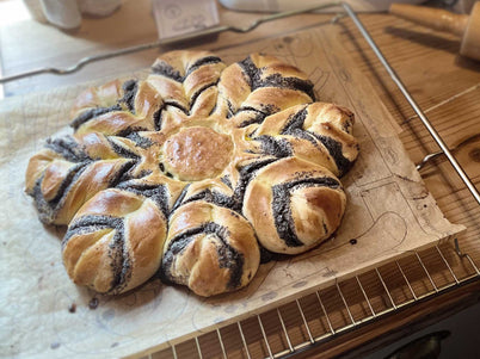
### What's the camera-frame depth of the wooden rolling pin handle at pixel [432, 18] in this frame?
77.6 centimeters

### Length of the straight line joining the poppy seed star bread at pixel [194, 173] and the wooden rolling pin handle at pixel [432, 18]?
34.7 centimeters

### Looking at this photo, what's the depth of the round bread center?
61.1 centimeters

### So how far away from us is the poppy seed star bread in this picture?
60.2 centimeters

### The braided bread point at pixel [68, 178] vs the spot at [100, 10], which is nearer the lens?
the braided bread point at pixel [68, 178]

